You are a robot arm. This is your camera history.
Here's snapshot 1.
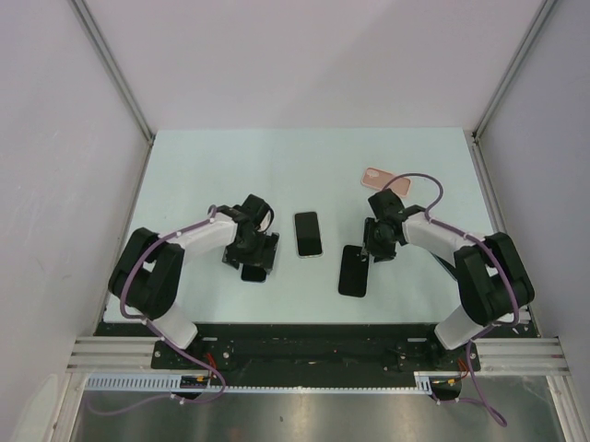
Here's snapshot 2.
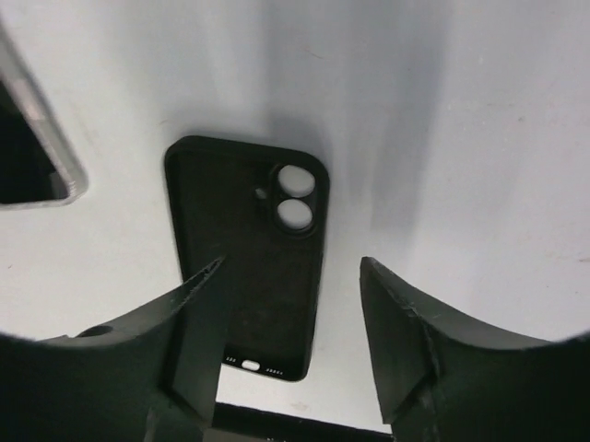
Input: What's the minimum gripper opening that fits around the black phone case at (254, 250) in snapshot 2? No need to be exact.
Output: about 79 millimetres
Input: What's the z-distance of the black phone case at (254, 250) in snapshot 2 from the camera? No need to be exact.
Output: about 185 millimetres
